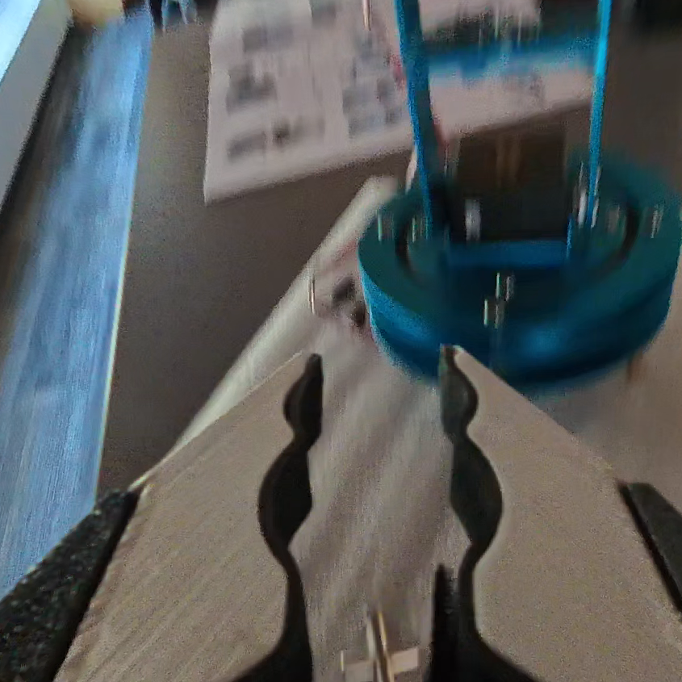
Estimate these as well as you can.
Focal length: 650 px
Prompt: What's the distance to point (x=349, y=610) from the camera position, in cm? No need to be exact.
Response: 23 cm

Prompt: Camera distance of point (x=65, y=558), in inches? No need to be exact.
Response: 3 in

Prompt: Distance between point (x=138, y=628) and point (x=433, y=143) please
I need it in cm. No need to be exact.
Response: 19 cm

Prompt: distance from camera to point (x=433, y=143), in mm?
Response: 222 mm

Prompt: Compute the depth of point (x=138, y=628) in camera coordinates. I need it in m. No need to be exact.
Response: 0.07 m

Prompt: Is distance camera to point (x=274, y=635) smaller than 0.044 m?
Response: No

